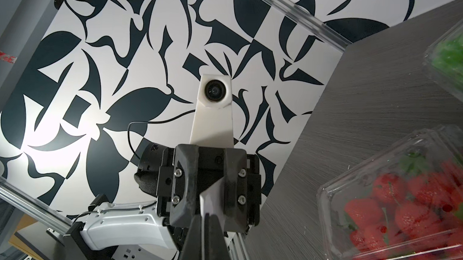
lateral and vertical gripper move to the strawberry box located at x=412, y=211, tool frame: 243 millimeters to the right, 119 millimeters down
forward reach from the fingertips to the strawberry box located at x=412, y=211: 102 millimeters
